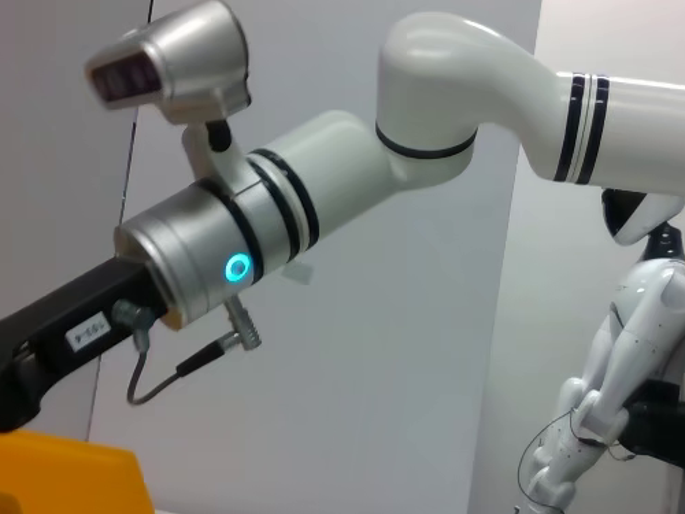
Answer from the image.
- What depth would a depth sensor at the camera report for the spot at pixel (x=2, y=246)? Round it.
- 0.8 m
- What depth would a depth sensor at the camera report for the spot at pixel (x=615, y=413)? Round it.
- 1.8 m
- What depth would a depth sensor at the camera report for the spot at pixel (x=236, y=136)? Round it.
- 0.9 m
- What depth would a depth sensor at the camera report for the spot at pixel (x=247, y=448)? Round it.
- 0.8 m
- What depth would a depth sensor at the camera report for the spot at pixel (x=624, y=389)? Round it.
- 1.8 m
- What depth would a depth sensor at the camera report for the spot at pixel (x=569, y=315)? Round it.
- 2.5 m
